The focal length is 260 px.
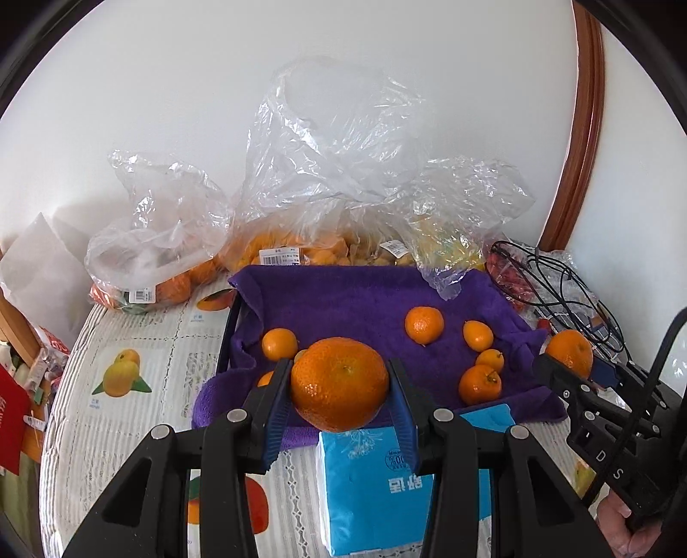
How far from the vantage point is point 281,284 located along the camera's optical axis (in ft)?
1.039

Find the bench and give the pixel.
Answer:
(116,412)

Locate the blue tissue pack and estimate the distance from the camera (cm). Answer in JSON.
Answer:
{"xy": [387, 485], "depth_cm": 12.5}

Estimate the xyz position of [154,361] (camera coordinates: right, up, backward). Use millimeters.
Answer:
(-203, -69, -232)

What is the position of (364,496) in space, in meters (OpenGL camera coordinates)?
(0.014, -0.114, -0.120)

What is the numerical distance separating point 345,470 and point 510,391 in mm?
210

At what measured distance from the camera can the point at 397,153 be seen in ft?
0.767

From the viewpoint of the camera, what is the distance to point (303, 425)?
0.204 metres

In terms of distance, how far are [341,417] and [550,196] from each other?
70.8 cm

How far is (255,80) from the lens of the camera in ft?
0.858

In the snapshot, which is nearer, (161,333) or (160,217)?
(160,217)

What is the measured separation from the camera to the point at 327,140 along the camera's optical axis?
0.475 feet

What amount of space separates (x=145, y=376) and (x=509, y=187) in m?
0.418

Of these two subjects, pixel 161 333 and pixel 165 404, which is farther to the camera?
pixel 161 333

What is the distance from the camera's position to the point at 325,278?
32.7cm

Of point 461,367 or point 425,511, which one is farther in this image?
point 461,367

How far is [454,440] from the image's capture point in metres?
0.062

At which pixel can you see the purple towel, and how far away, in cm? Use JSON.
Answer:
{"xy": [352, 305], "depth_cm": 32.2}

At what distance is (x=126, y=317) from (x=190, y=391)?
0.548 feet

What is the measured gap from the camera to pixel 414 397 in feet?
0.275
